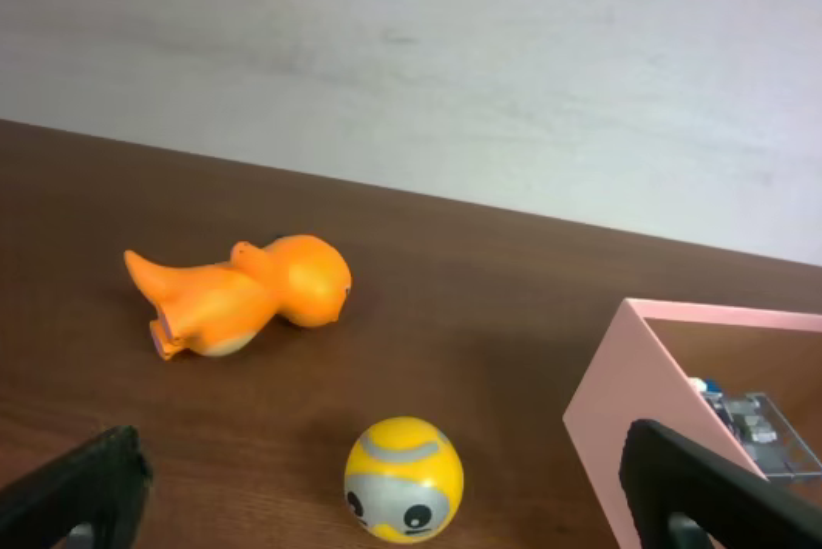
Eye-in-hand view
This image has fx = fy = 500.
**Question:** If the camera were centred on the orange toy located at 218,300 and should pan to centre the yellow ball toy located at 404,477, which pan direction would be an error, right or left?
(A) right
(B) left
**Answer:** B

**Question:** If the orange toy located at 218,300 slid into the yellow ball toy located at 404,477, which way would the yellow ball toy located at 404,477 get knocked from the camera's view, right or left?
(A) left
(B) right
**Answer:** B

**Question:** If fog creeps into the image from the bottom edge, which of the yellow ball toy located at 404,477 or the orange toy located at 218,300 is swallowed first?
(A) the orange toy
(B) the yellow ball toy
**Answer:** B

